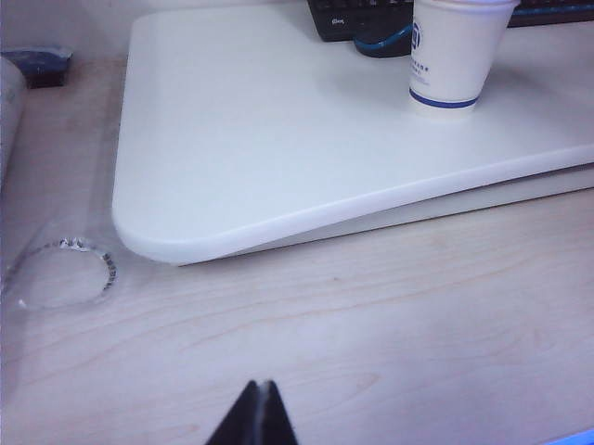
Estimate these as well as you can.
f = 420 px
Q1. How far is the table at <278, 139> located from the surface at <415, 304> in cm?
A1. 15.3

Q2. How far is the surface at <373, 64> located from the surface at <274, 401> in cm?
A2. 40.1

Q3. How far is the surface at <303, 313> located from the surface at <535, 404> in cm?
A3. 13.4

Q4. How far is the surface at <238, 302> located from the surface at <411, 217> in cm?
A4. 14.3

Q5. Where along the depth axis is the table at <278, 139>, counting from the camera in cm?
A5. 31.5

